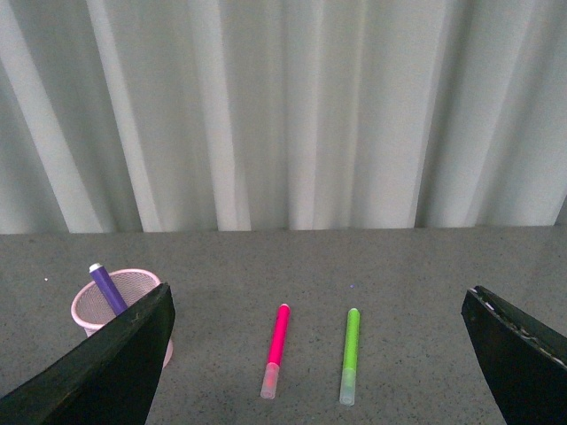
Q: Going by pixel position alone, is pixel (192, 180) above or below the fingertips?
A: Pixel (192, 180) appears above the fingertips in the image.
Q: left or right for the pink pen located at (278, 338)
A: To line up with the pink pen located at (278, 338), the gripper must shift left.
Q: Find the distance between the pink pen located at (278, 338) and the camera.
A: The pink pen located at (278, 338) sits 17.0 inches from the camera.
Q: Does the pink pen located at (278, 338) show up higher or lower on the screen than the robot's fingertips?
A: In the image, the pink pen located at (278, 338) appears lower than the robot's fingertips.
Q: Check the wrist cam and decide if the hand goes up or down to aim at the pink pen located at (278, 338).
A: Going by the hand-eye camera, the hand must shift toward the pink pen located at (278, 338) down.
